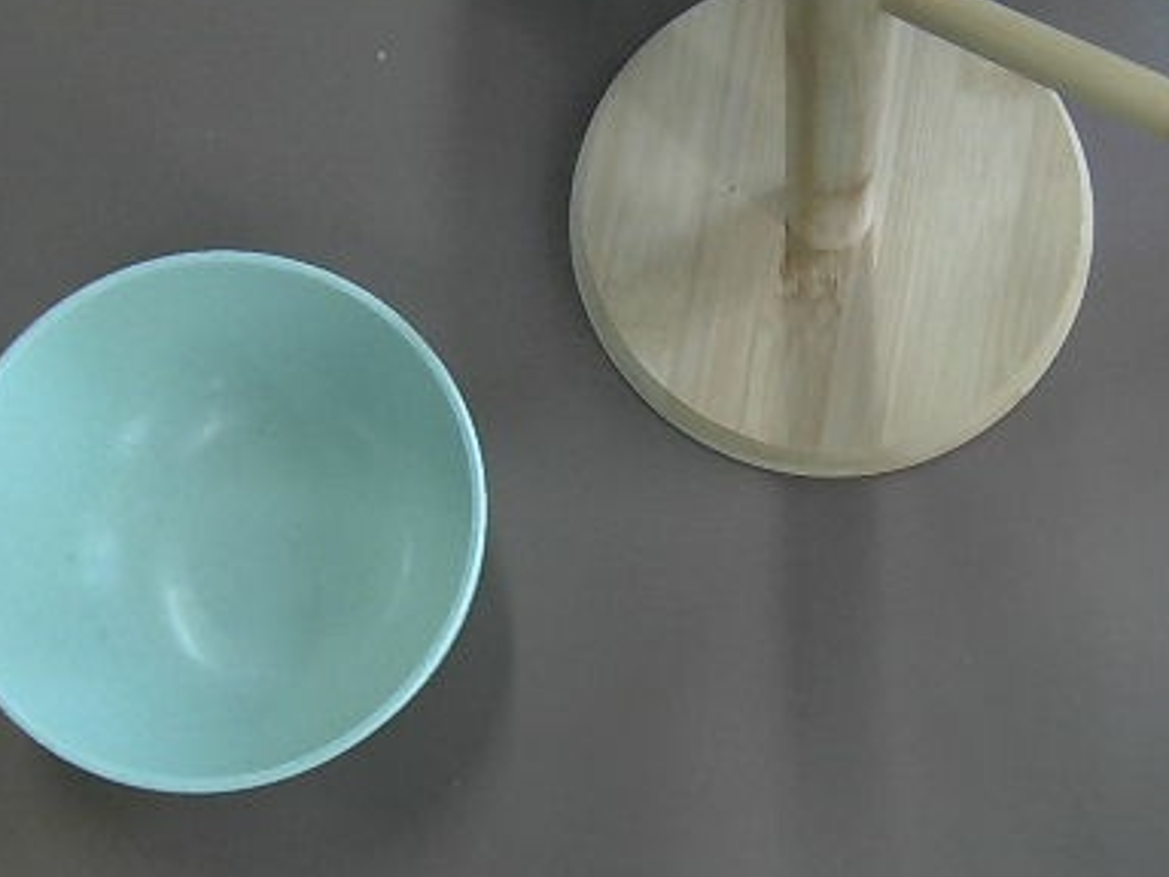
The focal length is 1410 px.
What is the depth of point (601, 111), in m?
0.407
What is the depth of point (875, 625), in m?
0.396
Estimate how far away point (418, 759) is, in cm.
39.1
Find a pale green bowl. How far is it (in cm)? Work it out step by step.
Location: (211, 491)
Endpoints: (211, 254), (211, 790)
Span in the image = 790 - 254 = 536 px
Actual span ≈ 13.3 cm
Depth = focal length * actual span / span in the image = 1410 * 13.3 / 536 = 35.0 cm
